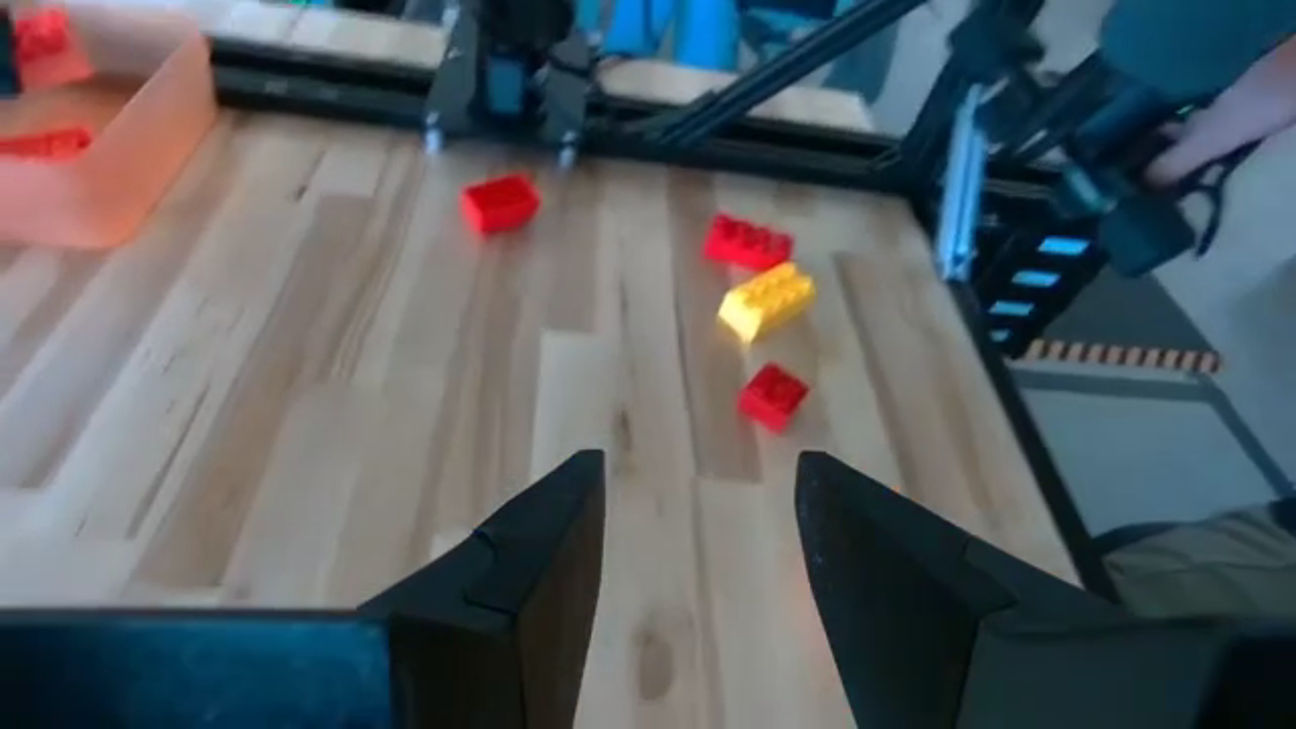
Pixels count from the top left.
[request] Please check if the red block @ column 772, row 395's width goes beyond 7.2 centimeters. (yes/no)
[reply] no
[request] Compute the depth of the red block @ column 772, row 395 in camera coordinates. I need it in cm. Round it. Digits only.
[reply] 40
